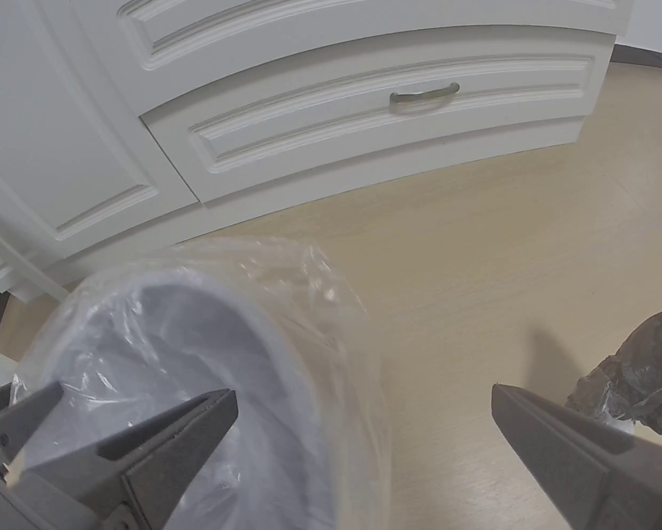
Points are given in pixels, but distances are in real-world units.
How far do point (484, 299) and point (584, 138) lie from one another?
53.0 centimetres

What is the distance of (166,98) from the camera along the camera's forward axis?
299 mm

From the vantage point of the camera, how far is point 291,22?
25.1 cm

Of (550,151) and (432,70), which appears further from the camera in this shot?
(550,151)

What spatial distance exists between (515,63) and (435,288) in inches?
14.73

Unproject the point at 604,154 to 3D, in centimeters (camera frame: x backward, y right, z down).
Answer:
(-42.1, 61.1, -24.6)

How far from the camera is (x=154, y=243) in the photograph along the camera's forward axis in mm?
531

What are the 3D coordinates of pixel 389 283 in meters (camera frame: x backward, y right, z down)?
(-0.392, 0.084, 0.027)

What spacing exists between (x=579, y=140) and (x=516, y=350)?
1.812ft

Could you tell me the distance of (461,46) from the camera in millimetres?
293

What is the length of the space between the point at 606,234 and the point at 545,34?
340 millimetres

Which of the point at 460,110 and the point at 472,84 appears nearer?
the point at 472,84

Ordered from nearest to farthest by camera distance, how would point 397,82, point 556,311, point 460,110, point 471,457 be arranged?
point 471,457 → point 556,311 → point 397,82 → point 460,110

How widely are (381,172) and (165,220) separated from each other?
1.367 ft

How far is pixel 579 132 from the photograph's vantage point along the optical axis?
1.407 feet

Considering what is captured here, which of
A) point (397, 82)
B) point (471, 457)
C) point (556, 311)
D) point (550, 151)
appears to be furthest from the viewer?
point (550, 151)

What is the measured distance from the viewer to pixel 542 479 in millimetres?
54

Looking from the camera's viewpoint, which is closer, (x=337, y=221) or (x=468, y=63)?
(x=468, y=63)

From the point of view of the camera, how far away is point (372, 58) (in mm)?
306

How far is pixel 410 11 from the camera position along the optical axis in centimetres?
24.7

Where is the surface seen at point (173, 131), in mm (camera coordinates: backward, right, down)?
(-348, -231, -187)

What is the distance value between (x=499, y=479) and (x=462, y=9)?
21.88 inches

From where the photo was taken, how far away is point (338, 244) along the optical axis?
0.45 metres
